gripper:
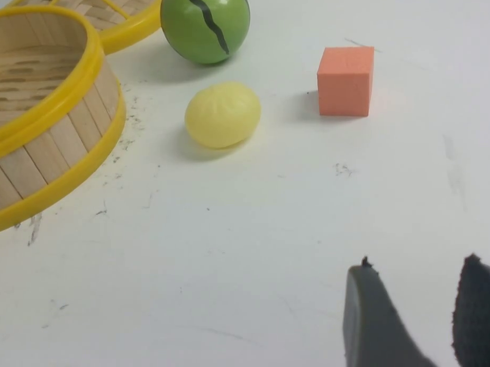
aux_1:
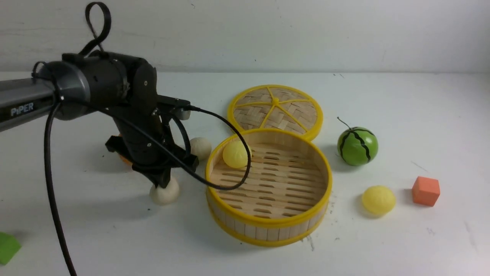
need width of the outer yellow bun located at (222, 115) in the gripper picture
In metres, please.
roughly 0.052 meters
